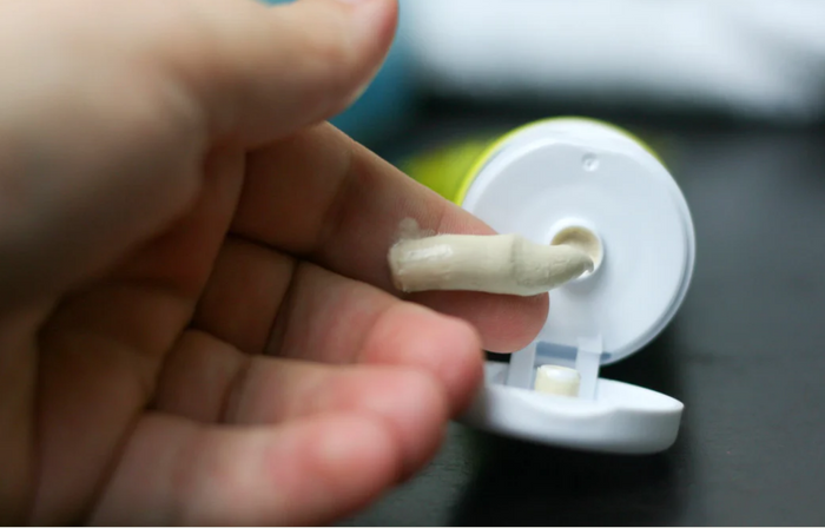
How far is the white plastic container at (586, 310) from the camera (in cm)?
21.2
